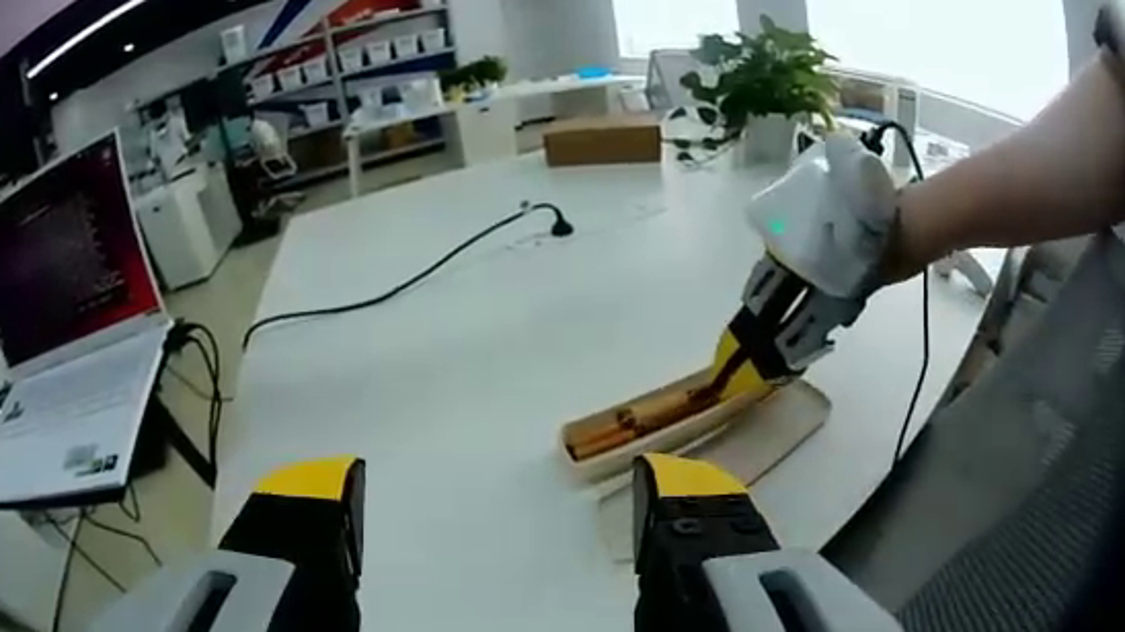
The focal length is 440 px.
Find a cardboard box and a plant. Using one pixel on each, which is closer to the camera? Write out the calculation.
Cardboard box: pixel (627, 138), depth ≈ 102.8 cm
Plant: pixel (768, 72), depth ≈ 82.3 cm
Depths: 82.3 < 102.8
Answer: plant
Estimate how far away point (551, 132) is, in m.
1.069
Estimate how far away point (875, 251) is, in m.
0.155
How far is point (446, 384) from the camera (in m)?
0.446
